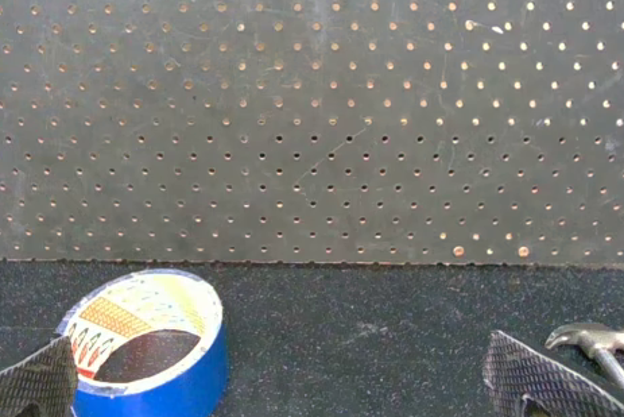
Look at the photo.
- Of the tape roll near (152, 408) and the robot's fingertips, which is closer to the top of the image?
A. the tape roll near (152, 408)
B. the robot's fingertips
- B
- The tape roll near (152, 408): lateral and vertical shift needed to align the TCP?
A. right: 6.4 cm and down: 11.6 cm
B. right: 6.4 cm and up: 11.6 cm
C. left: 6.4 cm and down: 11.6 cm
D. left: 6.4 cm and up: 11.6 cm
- C
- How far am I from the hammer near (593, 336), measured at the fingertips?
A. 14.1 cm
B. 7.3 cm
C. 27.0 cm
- C
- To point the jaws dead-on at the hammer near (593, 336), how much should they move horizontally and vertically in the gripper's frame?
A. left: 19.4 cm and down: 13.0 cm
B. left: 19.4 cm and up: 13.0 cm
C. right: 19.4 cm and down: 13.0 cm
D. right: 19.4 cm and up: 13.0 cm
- C
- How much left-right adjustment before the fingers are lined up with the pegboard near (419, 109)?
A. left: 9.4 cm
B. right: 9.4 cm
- B
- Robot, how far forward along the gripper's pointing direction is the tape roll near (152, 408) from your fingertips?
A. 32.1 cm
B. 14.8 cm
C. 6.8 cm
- C
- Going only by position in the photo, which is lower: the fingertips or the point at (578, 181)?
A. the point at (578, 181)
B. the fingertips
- B
